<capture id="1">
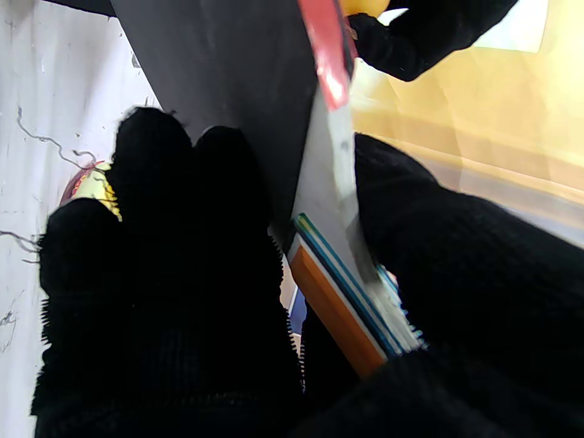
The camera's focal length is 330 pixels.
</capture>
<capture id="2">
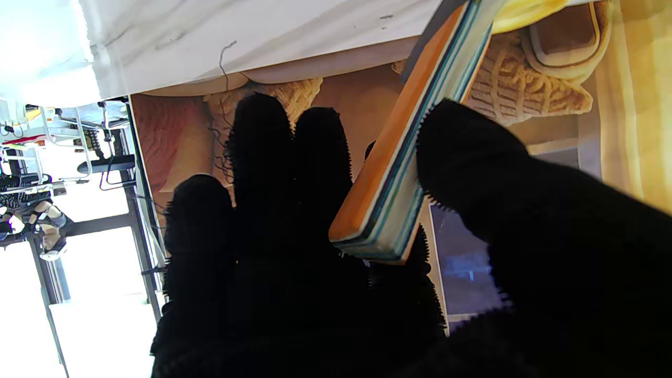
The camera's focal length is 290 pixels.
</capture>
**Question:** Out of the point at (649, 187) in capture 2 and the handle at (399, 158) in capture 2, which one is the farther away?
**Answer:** point at (649, 187) in capture 2

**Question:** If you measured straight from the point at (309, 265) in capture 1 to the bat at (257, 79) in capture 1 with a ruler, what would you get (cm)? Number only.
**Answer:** 5.2

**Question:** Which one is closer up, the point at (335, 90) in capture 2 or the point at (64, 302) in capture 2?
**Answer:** point at (335, 90) in capture 2

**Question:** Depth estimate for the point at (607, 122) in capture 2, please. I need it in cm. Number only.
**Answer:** 46.7

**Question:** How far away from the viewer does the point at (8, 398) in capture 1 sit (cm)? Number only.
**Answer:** 28.1

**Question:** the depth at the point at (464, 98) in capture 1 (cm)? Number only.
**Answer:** 59.4

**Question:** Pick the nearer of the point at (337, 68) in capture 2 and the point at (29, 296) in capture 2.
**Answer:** point at (337, 68) in capture 2

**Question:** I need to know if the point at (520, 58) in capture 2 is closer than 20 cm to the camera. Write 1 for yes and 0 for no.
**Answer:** 0

